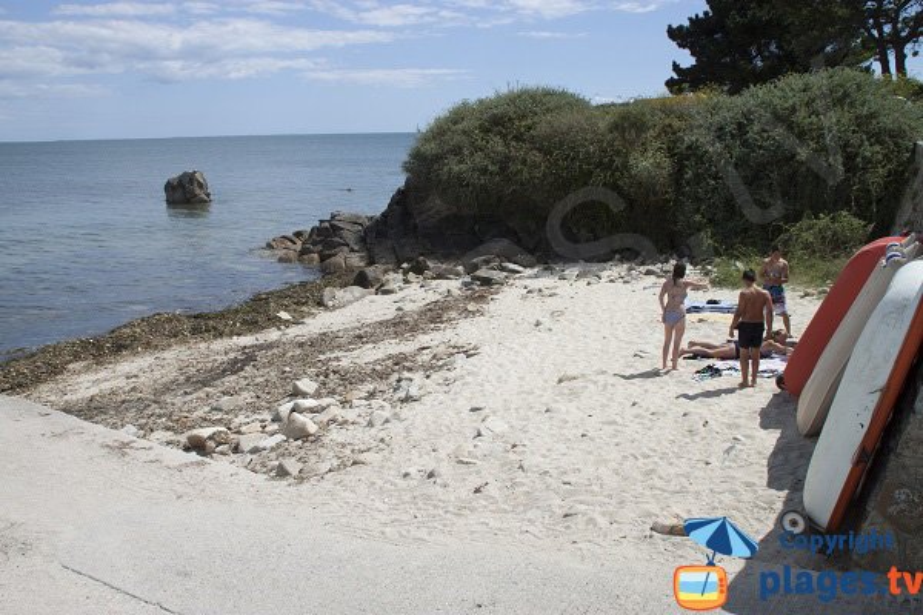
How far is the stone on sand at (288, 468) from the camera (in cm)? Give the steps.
Endpoints: (276, 468), (302, 468)
Real size ~ 28.0 cm
Size in the image = 302 - 276 = 26 px
Focal length ~ 870 px
Distance from the camera = focal length * real size / size in the image = 870 * 28.0 / 26 = 936.9 cm
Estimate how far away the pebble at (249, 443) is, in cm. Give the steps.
Endpoints: (236, 444), (265, 437)
Real size ~ 35.7 cm
Size in the image = sqrt((265 - 236)**2 + (444 - 437)**2) = 30 px
Distance from the camera = focal length * real size / size in the image = 870 * 35.7 / 30 = 1035.3 cm
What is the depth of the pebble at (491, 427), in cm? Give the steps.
Endpoints: (477, 428), (508, 426)
Real size ~ 35.1 cm
Size in the image = sqrt((508 - 477)**2 + (428 - 426)**2) = 31 px
Distance from the camera = focal length * real size / size in the image = 870 * 35.1 / 31 = 985.1 cm
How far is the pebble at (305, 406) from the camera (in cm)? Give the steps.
Endpoints: (292, 406), (319, 406)
Real size ~ 34.4 cm
Size in the image = 319 - 292 = 27 px
Distance from the camera = focal length * real size / size in the image = 870 * 34.4 / 27 = 1108.4 cm
